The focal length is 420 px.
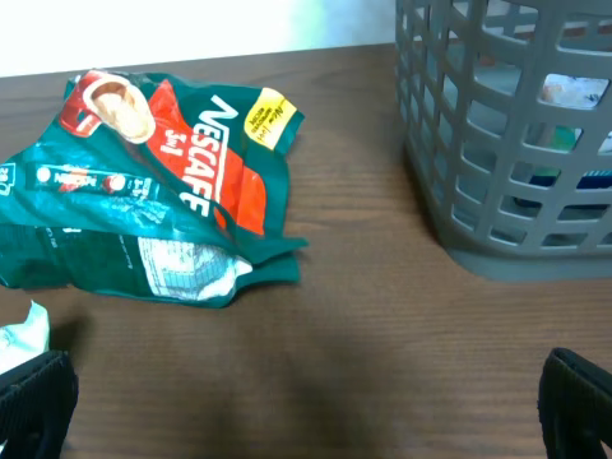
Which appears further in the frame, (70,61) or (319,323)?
(70,61)

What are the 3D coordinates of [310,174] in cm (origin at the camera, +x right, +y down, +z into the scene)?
(0.3, -5.0, 37.6)

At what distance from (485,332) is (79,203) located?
25.2 cm

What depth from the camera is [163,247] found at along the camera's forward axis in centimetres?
23.6

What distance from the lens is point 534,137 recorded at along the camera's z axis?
0.207 meters

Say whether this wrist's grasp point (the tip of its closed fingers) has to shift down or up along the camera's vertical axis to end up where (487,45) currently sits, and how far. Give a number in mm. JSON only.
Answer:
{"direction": "up", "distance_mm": 111}

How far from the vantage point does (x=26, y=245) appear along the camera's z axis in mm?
236

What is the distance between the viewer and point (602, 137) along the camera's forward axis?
7.50 inches

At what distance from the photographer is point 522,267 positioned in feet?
0.930

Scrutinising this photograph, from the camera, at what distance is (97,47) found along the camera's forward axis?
1.810 ft

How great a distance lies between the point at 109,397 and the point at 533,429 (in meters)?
0.227

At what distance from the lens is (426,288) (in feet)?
0.935

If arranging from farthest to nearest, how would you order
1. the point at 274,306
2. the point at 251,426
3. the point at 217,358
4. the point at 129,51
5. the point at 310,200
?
the point at 129,51, the point at 310,200, the point at 274,306, the point at 217,358, the point at 251,426

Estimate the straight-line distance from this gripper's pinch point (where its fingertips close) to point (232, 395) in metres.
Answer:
0.155

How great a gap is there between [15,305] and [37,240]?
8.2 cm

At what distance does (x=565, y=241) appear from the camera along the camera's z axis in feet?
0.873

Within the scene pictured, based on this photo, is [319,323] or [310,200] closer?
[319,323]

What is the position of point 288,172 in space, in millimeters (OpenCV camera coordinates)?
(-15, -47, 342)

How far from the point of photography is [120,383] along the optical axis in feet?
0.778

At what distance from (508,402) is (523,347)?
39 millimetres

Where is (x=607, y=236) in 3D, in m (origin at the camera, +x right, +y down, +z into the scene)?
(0.176, 0.004, 0.256)

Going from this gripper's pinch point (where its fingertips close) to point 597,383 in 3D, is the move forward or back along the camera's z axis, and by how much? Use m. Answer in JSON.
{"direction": "back", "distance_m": 0.019}

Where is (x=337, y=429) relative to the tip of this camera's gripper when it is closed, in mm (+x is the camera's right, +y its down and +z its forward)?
(25, 72, 126)

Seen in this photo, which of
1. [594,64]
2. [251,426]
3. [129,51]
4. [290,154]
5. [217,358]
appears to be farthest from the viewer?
[129,51]

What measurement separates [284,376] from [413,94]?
0.217m

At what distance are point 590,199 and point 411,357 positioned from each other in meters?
0.126

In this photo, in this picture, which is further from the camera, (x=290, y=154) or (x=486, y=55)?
(x=290, y=154)
